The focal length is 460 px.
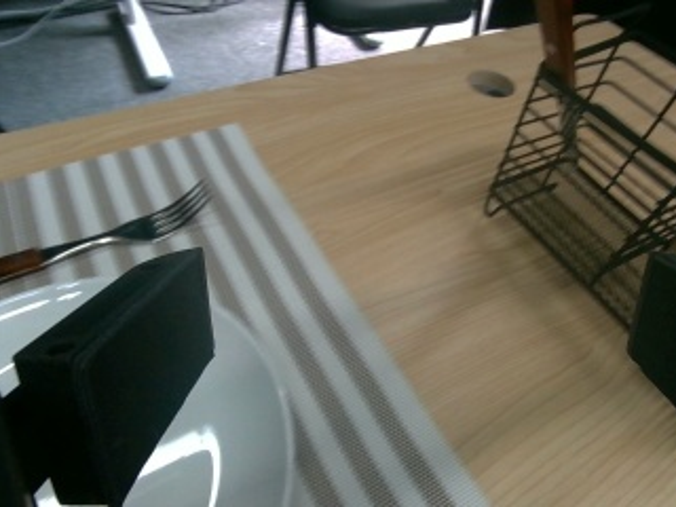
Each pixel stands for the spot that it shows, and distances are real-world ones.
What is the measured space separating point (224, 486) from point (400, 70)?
1.288ft

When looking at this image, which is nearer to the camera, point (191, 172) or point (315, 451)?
point (315, 451)

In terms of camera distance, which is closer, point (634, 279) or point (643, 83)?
point (634, 279)

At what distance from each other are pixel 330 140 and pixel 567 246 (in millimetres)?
202

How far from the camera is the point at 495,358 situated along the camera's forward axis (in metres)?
0.264

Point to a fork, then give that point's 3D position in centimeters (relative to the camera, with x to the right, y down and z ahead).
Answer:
(89, 246), at (-15.5, -0.5, 29.9)

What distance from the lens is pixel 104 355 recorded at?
63 millimetres

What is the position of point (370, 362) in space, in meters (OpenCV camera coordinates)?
(0.019, 0.062, 0.260)

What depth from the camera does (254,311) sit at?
27.8cm

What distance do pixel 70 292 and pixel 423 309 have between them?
196mm

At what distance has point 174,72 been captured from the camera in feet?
4.825

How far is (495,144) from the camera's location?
1.274ft

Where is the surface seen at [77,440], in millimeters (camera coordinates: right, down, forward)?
(-33, 24, 61)

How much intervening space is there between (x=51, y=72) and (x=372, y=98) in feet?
4.625

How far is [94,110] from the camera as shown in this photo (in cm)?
133.7

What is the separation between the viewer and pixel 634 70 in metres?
0.482

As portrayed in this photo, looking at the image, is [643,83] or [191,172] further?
[643,83]

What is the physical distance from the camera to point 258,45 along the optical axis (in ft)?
5.231
